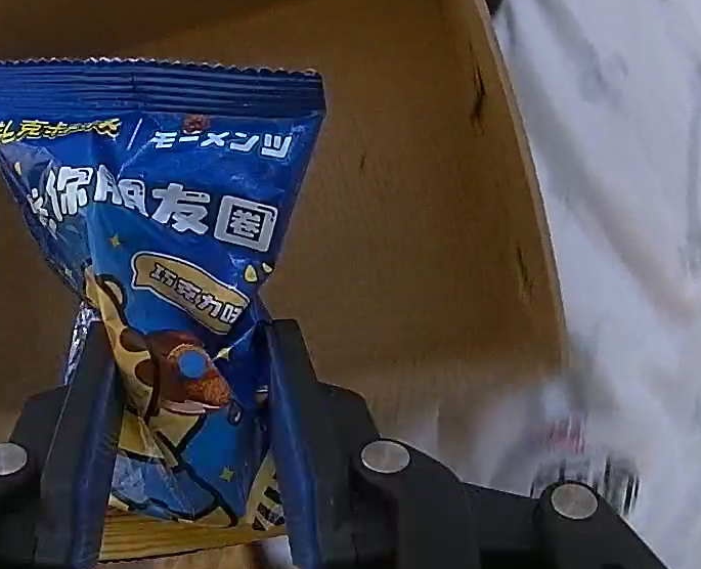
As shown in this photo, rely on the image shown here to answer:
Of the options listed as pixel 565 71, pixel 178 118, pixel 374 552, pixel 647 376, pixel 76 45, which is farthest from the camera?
pixel 565 71

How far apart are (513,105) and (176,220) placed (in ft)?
0.387

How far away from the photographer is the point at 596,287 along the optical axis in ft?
0.867

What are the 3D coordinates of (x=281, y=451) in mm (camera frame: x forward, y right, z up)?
(97, -10, -26)

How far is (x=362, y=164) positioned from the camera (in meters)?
0.286

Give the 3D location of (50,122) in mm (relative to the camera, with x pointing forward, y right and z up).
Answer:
(104, -55, 30)

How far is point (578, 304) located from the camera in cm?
26.2

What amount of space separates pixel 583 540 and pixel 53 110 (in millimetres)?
113

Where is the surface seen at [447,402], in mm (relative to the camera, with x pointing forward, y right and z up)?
(266, 43, -51)

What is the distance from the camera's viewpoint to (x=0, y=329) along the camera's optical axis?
0.310 metres

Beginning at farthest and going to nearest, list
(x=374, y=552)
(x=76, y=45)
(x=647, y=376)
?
(x=76, y=45) → (x=647, y=376) → (x=374, y=552)

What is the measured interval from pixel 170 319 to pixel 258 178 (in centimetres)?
2.9

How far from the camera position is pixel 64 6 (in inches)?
9.06

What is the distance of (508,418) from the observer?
0.847 feet

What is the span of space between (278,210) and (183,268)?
0.063ft

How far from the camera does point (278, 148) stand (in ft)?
0.347

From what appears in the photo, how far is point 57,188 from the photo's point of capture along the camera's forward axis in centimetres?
10.3

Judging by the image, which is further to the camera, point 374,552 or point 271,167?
point 271,167

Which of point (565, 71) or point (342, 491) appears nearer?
point (342, 491)

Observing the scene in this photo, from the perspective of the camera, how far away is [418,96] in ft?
0.924

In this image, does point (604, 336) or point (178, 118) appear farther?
point (604, 336)

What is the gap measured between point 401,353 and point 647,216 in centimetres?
12.8
